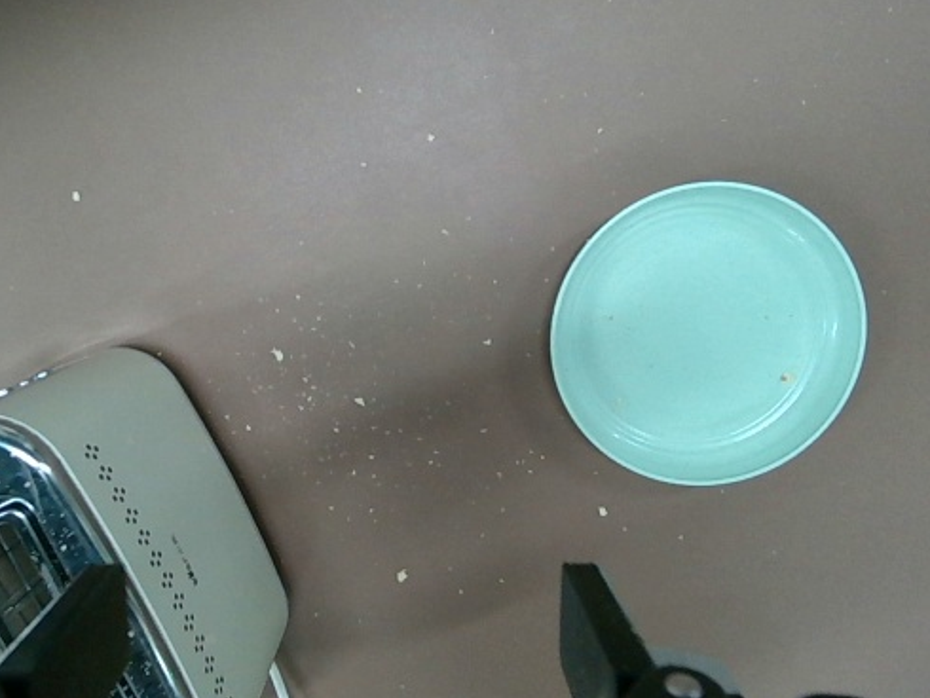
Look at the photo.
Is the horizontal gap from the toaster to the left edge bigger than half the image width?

no

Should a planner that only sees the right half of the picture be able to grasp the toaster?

no

